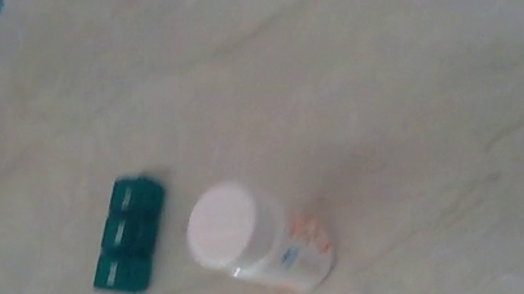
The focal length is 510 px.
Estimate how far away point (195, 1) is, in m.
0.429
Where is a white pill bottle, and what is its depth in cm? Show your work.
Pixel: (243, 236)
Edge pixels: (247, 280), (276, 199)
Span in pixels = √((276 − 247)² + (280 − 199)²) = 86 px
Physical span ≈ 4.2 cm
Distance = focal length × physical span ÷ span in pixels = 510 × 4.2 ÷ 86 = 24.9 cm
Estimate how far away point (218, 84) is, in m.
0.386
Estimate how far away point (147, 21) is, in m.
0.461
